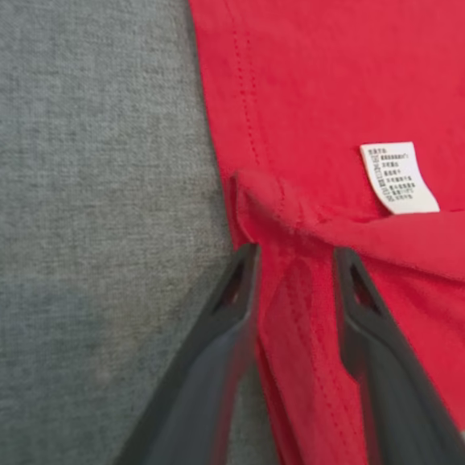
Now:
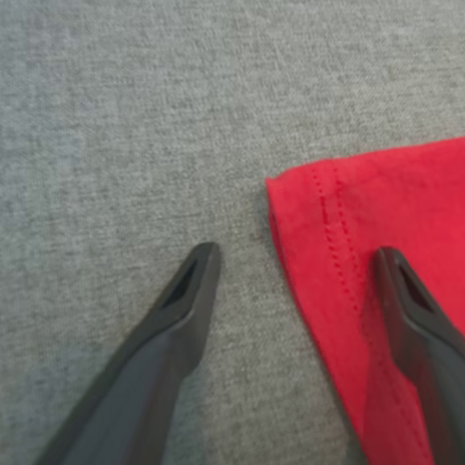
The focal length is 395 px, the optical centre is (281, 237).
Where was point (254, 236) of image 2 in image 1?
[205, 195]
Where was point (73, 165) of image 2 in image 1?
[47, 107]
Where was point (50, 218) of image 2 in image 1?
[20, 152]
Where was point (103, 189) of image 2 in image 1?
[71, 133]
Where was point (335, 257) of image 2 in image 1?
moved
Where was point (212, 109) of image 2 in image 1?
[181, 79]
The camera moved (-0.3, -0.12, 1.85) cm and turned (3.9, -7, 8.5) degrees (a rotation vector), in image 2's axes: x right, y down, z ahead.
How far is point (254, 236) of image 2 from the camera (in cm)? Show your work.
Same point in image 1: (205, 195)
Lens distortion: small
Corrected for the turn = (205, 195) rotated by (-3.9, 7, -8.5) degrees = (251, 230)
Shift in y = 230 - 236 = -6 px, too small to triangulate
Depth by eye ≈ 9.5 cm
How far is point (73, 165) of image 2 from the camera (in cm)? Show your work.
Same point in image 1: (47, 107)
Lens distortion: small
Corrected for the turn = (47, 107) rotated by (-3.9, 7, -8.5) degrees = (98, 173)
Shift in x = 98 - 73 = 25 px
Pixels from centre = 98 - 281 = -183 px
Depth = (focal length · move right - pixels from centre · move ahead) / shift = (395 · (-0.3) - (-183) · 1.85) / 25 = (-118.5 - (-338.55)) / 25 = 220.05 / 25 = 8.8 cm
